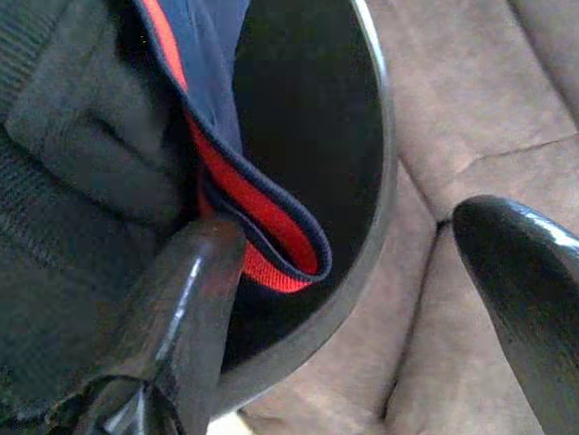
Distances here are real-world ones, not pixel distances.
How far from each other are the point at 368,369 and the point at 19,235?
0.589 m

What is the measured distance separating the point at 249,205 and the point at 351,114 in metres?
0.151

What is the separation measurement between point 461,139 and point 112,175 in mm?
785

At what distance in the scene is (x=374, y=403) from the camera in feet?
1.978

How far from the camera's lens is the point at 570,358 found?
0.064 meters

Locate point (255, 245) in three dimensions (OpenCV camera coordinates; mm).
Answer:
(-10, 8, 115)

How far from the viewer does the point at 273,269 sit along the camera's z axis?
118 millimetres

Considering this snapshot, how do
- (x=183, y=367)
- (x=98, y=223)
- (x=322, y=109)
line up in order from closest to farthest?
(x=183, y=367), (x=98, y=223), (x=322, y=109)

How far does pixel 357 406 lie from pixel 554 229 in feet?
1.949

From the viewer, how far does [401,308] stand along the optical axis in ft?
2.211

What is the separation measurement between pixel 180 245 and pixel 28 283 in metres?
0.039

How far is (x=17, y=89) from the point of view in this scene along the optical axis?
0.255 feet

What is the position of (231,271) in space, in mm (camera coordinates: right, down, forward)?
(-12, 12, 87)

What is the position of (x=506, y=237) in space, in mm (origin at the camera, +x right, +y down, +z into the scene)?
(44, 4, 82)

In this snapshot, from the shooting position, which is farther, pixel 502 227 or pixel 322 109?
pixel 322 109

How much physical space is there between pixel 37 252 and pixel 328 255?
0.231 ft

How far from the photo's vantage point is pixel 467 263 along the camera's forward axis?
10.1 cm

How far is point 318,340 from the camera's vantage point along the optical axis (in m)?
0.156

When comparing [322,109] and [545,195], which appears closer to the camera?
[322,109]

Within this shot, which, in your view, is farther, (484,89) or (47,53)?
(484,89)

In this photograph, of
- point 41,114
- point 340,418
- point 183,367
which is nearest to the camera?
point 183,367

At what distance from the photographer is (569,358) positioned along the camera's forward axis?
6.4 cm

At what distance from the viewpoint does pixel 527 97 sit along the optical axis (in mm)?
748
